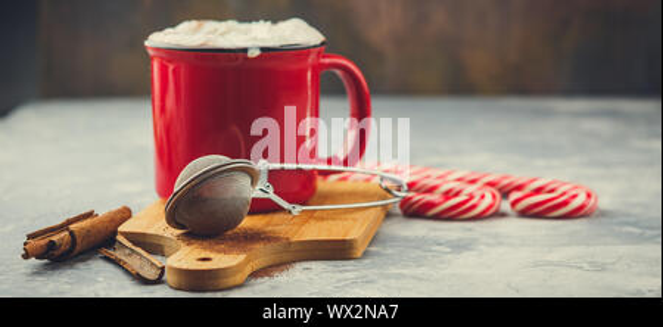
### Next, the distance between the mug handle at (355,108) and the wooden cutting board at (261,237).
A) 5 inches
B) 8 inches
A) 5 inches

### Estimate the distance from the camera to the red ceramic mug.
A) 110 inches
B) 25 inches
C) 52 inches
B) 25 inches

### Verify: width of the red ceramic mug > 2.5 inches?
A) Yes
B) No
A) Yes

### dist the red and white candy cane at (483,193) to the metal tea strainer at (239,184)?
A) 6 inches
B) 10 inches
A) 6 inches

